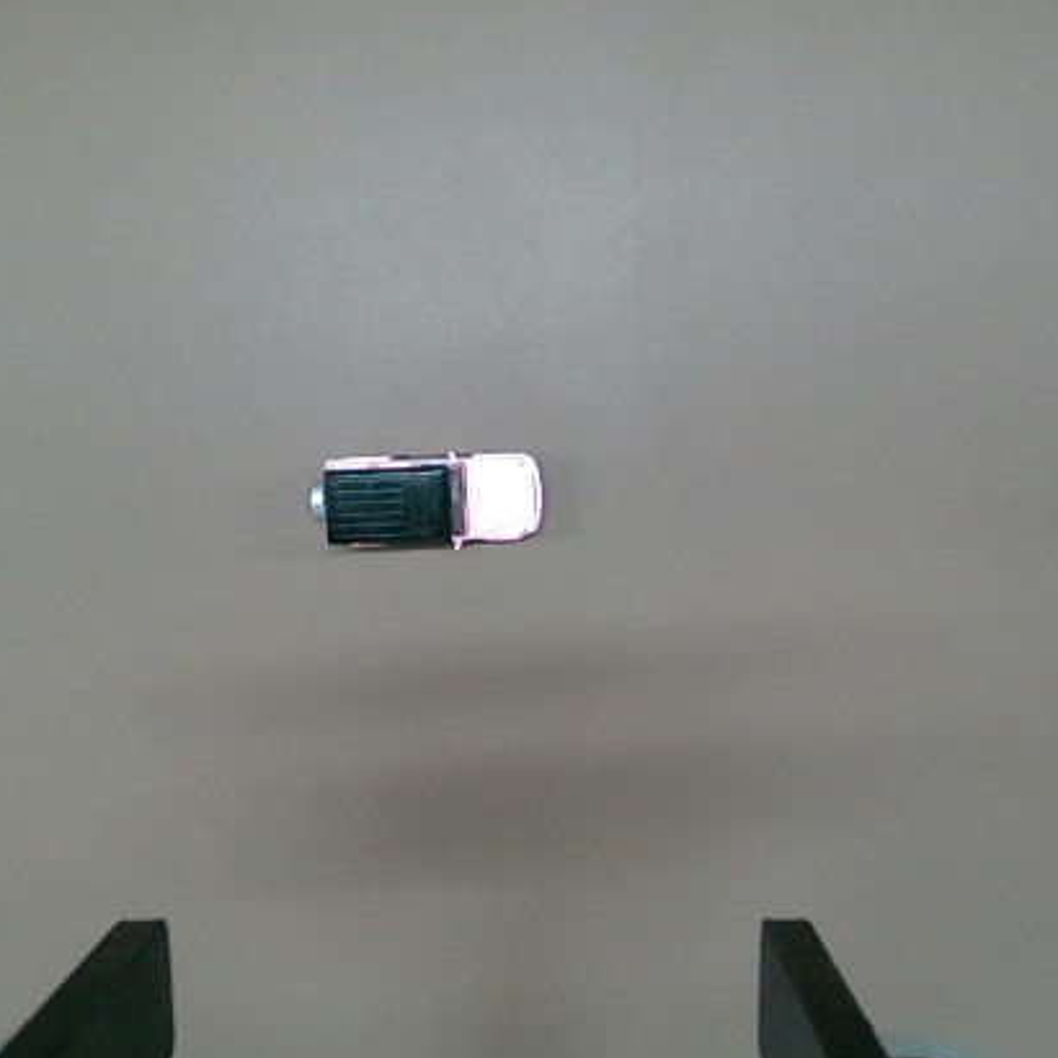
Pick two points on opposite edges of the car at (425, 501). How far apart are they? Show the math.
Actual size ≈ 5.1 cm
Edges: (425, 455), (425, 545)
Size in pixels = 545 − 455 = 90 px
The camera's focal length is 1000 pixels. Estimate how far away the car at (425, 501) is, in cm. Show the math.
Depth = focal length × actual size / size in pixels = 1000 × 5.1 / 90 = 56.7 cm
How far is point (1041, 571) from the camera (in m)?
0.61
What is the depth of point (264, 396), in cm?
59.5
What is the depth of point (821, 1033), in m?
0.12
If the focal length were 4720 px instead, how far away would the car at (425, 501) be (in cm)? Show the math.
Depth = focal length × actual size / size in pixels = 4720 × 5.1 / 90 = 267.5 cm
